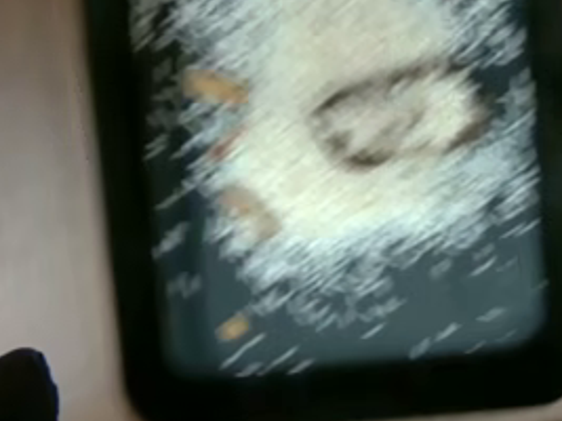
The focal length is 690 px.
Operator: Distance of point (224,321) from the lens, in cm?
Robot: The distance from the camera to point (224,321) is 31.4 cm.
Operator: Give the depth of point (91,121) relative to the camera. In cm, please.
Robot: The photo places point (91,121) at a depth of 30.7 cm.
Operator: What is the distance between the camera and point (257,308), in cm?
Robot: From where the picture was taken, point (257,308) is about 31.1 cm away.
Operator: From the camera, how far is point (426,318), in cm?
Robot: The distance between the lens and point (426,318) is 30.5 cm.
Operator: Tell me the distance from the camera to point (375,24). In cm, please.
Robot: In this image, the depth of point (375,24) is roughly 28.5 cm.
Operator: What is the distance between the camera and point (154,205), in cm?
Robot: Point (154,205) lies at roughly 30.9 cm from the camera.
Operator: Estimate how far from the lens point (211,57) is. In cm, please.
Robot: From where the picture was taken, point (211,57) is about 29.6 cm away.
